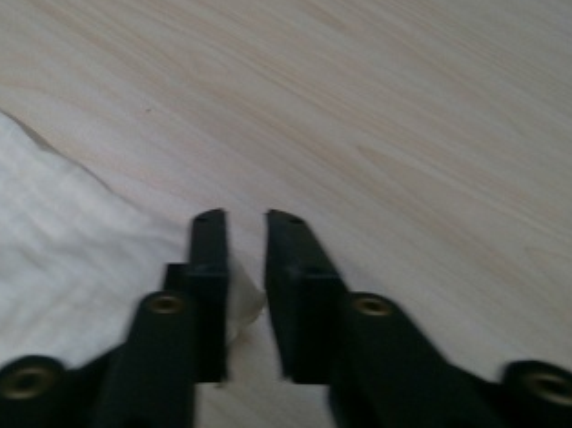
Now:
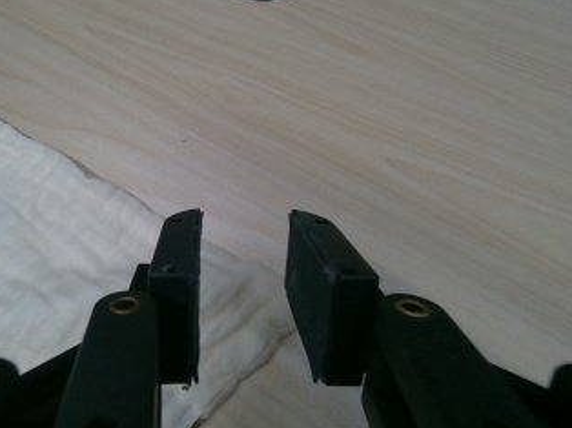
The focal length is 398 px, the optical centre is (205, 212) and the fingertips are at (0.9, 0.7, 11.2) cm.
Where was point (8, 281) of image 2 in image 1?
out of view
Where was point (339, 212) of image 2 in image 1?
[306, 199]
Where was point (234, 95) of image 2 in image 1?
[204, 63]
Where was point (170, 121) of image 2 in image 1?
[133, 86]
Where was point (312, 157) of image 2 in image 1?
[283, 139]
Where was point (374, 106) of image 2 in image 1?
[349, 88]
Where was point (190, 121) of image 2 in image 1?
[155, 88]
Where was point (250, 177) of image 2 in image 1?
[217, 156]
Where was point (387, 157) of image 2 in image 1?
[358, 144]
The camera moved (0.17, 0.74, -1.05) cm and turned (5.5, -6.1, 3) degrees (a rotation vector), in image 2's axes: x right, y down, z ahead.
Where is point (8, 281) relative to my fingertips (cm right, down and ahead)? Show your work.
Same point in image 1: out of view, so can't triangulate
Depth by eye ≈ 15.6 cm
Right of the camera = (x − centre x) × depth ÷ focal length = (8 − 205) × 15.6 ÷ 398 = -7.7 cm
Down from the camera = (y − centre y) × depth ÷ focal length = (281 − 212) × 15.6 ÷ 398 = 2.7 cm
From the fingertips = (right, down, depth) − fingertips = (-7.7, 2.7, 15.6) − (0.9, 0.7, 11.2) = (-8.6, 2.0, 4.4) cm
Between the fingers? no
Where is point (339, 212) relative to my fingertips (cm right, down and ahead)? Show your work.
Same point in image 1: (306, 199)
Lens distortion: small
Without the rotation = (306, 199) rotated by (-5.5, 6.1, -3) degrees = (353, 231)
Shift in y = 231 − 212 = 19 px
Pixels from centre = 231 − 212 = 19 px
Depth = (focal length × move down − pixels from centre × move ahead) ÷ shift = (398 × 0.74 − 19 × (-1.05)) ÷ 19 = (294.52 − (-19.95)) ÷ 19 = 314.47 ÷ 19 = 16.6 cm
Right of the camera = (x − centre x) × depth ÷ focal length = (339 − 205) × 16.6 ÷ 398 = 5.6 cm
Down from the camera = (y − centre y) × depth ÷ focal length = (212 − 212) × 16.6 ÷ 398 = 0.0 cm
From the fingertips = (right, down, depth) − fingertips = (5.6, 0.0, 16.6) − (0.9, 0.7, 11.2) = (4.7, -0.7, 5.4) cm
Between the fingers? no
